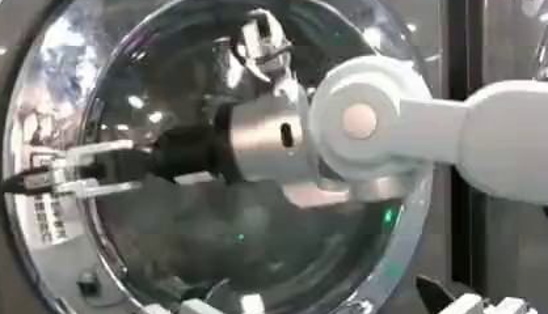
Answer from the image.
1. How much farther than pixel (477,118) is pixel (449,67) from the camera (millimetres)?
450 millimeters farther.
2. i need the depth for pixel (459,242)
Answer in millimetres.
The camera is 733 millimeters from pixel (459,242).
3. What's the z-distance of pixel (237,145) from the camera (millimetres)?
Somewhere near 334 millimeters.
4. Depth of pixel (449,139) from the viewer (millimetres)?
Roughly 265 millimeters from the viewpoint.
